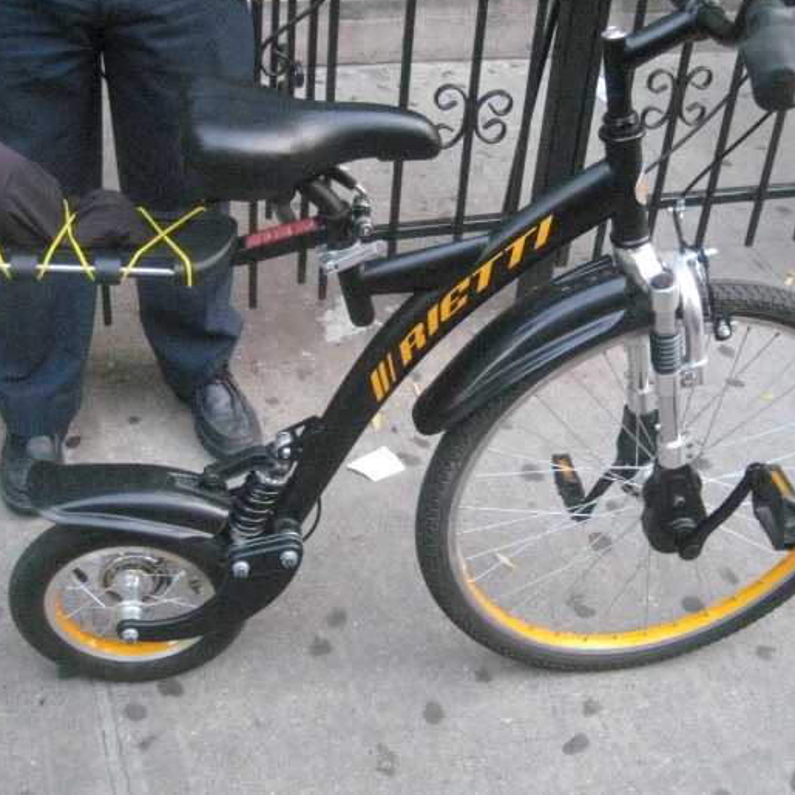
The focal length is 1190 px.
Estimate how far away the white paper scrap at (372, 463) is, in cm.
311.1
